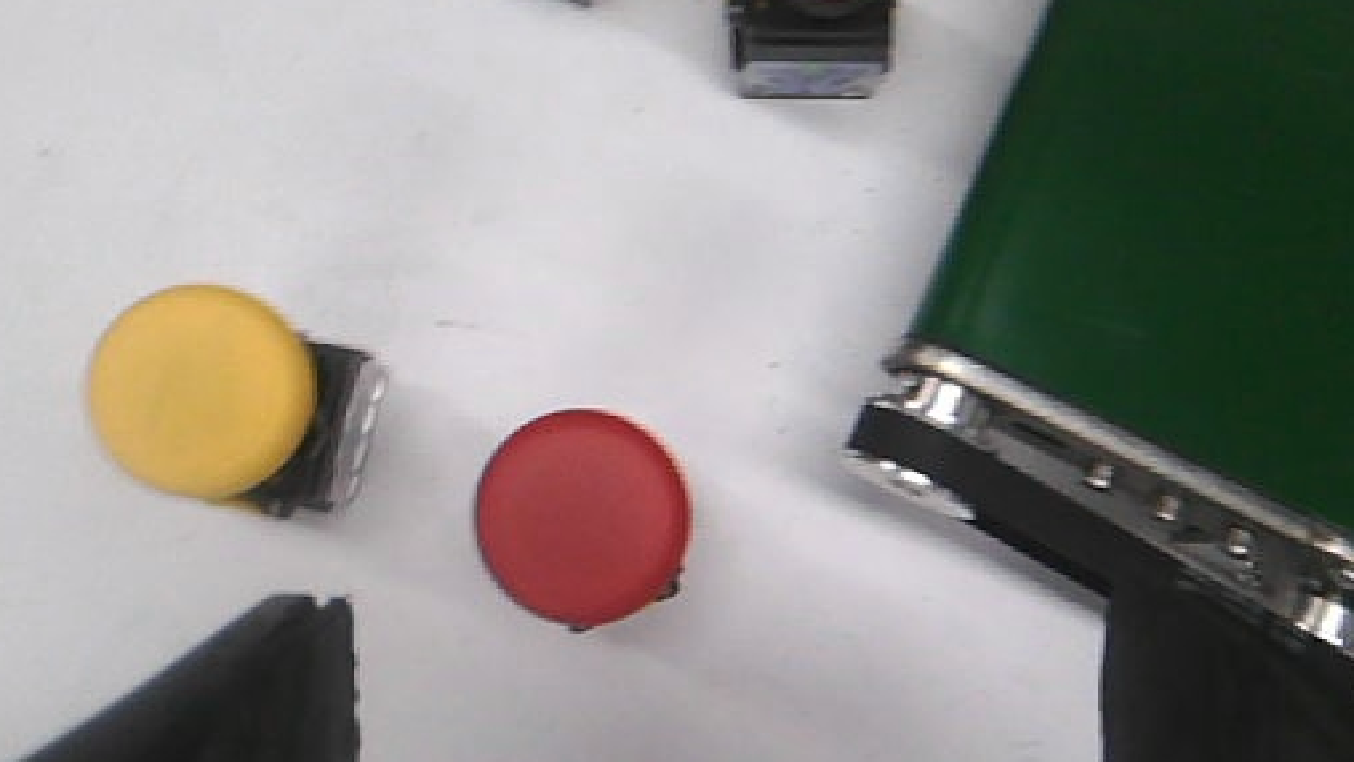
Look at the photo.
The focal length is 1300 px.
What's the yellow button @ (201,387)'s width? I need it in cm.
Approximately 3.8cm

what depth is the yellow button @ (201,387) at
I need it in cm.
Approximately 22.8cm

At what distance from the camera does the red button @ (579,499) appear? I need it in cm.
Approximately 22.9cm

